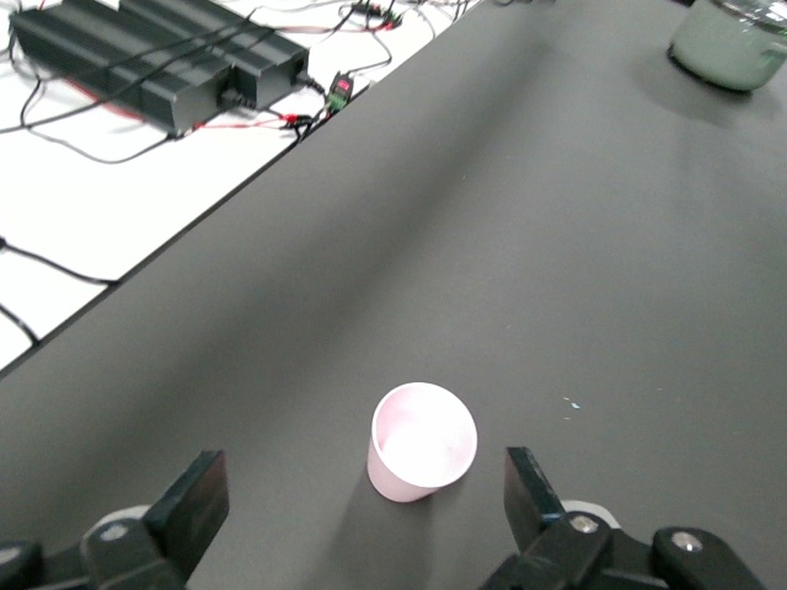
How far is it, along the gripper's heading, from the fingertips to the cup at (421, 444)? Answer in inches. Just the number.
8.7

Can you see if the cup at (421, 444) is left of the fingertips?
No.

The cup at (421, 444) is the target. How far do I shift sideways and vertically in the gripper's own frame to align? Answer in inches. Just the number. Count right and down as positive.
(1.2, 3.0)

